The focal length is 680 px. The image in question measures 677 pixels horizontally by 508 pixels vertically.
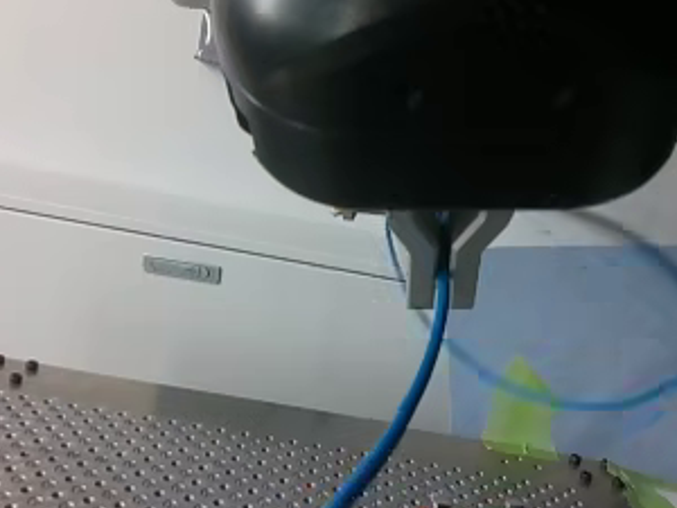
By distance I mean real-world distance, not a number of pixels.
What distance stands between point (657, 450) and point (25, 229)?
93.4 centimetres

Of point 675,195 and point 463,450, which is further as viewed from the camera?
point 675,195

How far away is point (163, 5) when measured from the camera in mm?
1259

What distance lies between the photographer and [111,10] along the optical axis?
4.149 feet

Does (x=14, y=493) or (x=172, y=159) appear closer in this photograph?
(x=14, y=493)

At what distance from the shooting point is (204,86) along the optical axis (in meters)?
1.28

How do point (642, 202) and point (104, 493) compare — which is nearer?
point (104, 493)

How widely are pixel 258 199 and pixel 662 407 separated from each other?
80.3 centimetres

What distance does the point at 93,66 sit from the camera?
50.65 inches

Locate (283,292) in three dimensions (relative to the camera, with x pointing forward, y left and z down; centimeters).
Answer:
(108.2, 8.6, 6.0)

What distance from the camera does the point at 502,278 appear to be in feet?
3.40

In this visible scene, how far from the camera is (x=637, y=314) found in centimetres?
94.9

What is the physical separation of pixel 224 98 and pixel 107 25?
236mm

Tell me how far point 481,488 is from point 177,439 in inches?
9.70

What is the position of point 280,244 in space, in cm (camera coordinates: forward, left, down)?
(110.4, 9.1, -1.4)

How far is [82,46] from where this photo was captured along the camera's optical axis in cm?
128.0

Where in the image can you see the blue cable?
(425,373)

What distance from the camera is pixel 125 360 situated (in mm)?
1115
